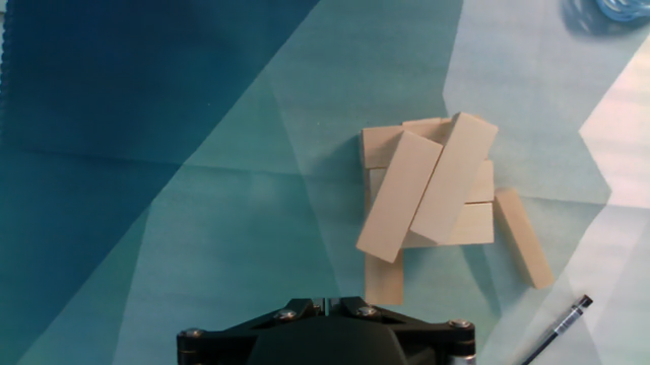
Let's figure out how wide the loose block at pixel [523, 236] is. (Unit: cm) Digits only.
2.0
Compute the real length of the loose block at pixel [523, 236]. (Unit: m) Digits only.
0.079
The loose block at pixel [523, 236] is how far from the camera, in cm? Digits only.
33.5
